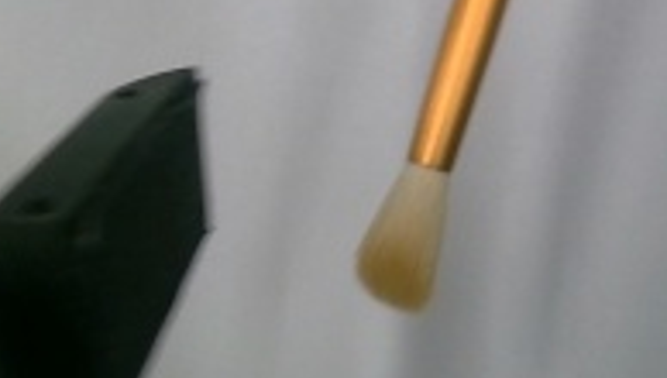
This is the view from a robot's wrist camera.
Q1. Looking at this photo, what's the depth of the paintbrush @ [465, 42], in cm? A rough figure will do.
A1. 10 cm

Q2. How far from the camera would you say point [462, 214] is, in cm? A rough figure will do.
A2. 17 cm

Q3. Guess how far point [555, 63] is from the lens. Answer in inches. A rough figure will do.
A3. 6 in

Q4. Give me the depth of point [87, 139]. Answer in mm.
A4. 80 mm

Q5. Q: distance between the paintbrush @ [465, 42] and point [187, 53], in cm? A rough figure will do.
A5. 11 cm

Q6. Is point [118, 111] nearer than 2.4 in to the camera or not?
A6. no

